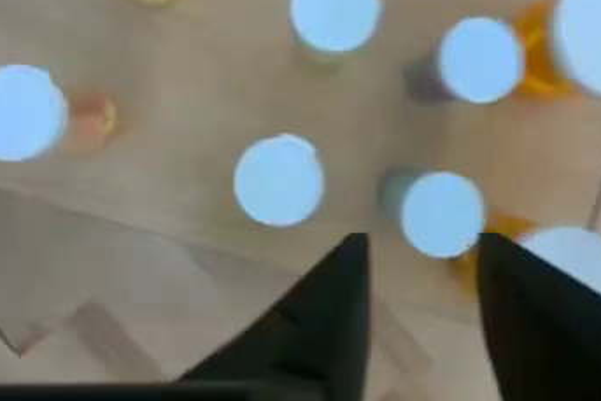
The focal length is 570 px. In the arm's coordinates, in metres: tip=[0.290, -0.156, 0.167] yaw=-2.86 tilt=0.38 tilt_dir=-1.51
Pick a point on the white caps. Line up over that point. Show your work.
White caps: at (438, 212)
Where the gripper would land: (397, 228)
Gap right in the picture ≈ 0.013 m
Gap up in the picture ≈ 0.006 m
Picture right, in the arm's axes = (cos(yaw), sin(yaw)) = (cos(-2.86), sin(-2.86)) = (-0.961, -0.278)
Picture up, in the arm's axes = (-sin(yaw), cos(yaw)) = (0.278, -0.961)
Move = gap right × picture right + gap up × picture up = 0.013 × (-0.961, -0.278) + 0.006 × (0.278, -0.961) = (-0.011, -0.009) m
New position = tip + move = (0.290, -0.156) + (-0.011, -0.009) = (0.279, -0.165) m
Length of the move = √((-0.011)² + (-0.009)²) = 0.014 m
Lined up already (within 0.02 m)? 0.014 < 0.02, so yes
